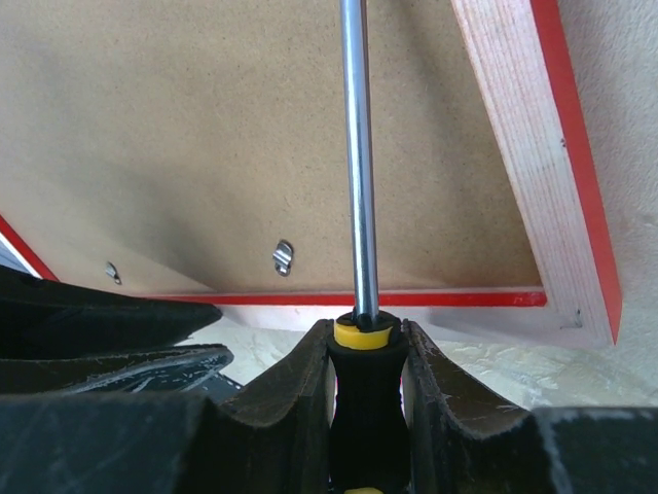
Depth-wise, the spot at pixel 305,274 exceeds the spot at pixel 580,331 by 74mm.
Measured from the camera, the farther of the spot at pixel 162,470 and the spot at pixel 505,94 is the spot at pixel 505,94.
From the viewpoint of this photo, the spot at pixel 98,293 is 208mm away.
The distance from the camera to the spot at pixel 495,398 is 79mm.
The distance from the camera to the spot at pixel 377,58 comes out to 126mm.
